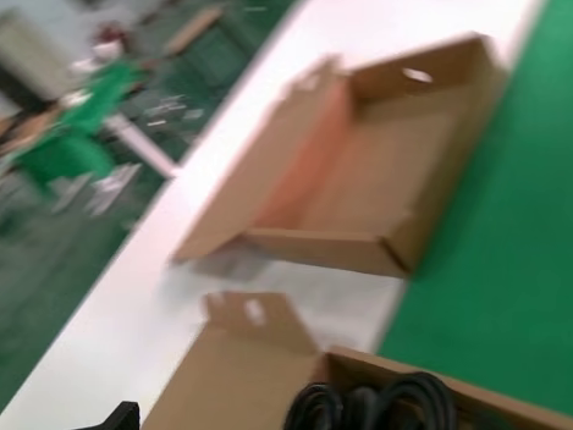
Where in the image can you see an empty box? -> [323, 248]
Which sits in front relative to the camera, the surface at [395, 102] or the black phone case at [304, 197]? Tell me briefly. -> I can't spot any black phone case.
